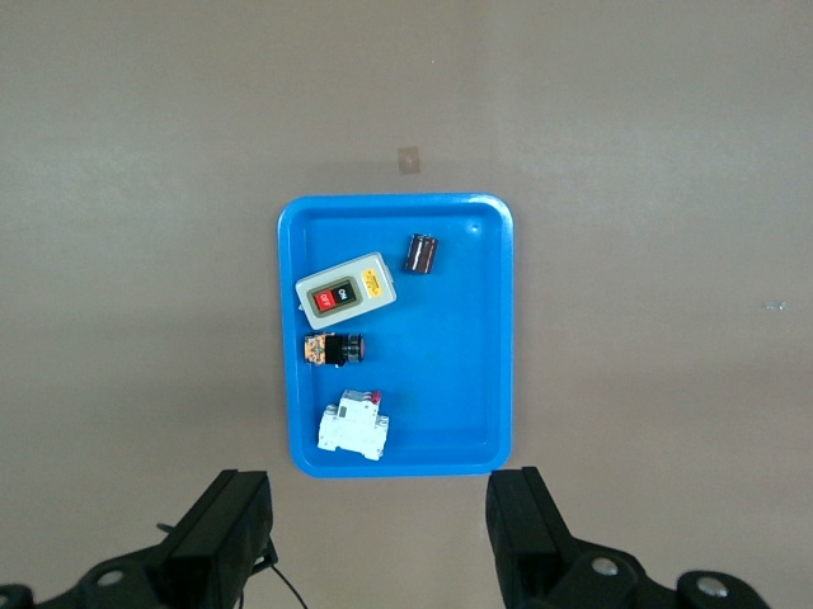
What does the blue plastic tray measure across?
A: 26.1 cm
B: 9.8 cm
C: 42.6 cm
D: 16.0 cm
A
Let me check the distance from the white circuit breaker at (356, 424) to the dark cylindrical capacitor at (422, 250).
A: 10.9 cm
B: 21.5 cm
B
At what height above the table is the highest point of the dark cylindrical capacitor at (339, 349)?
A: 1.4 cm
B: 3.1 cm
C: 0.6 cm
B
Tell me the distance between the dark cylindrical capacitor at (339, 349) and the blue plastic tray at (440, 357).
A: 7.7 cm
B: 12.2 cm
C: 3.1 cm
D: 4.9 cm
B
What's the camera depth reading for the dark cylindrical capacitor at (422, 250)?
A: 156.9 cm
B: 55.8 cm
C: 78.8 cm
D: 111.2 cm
B
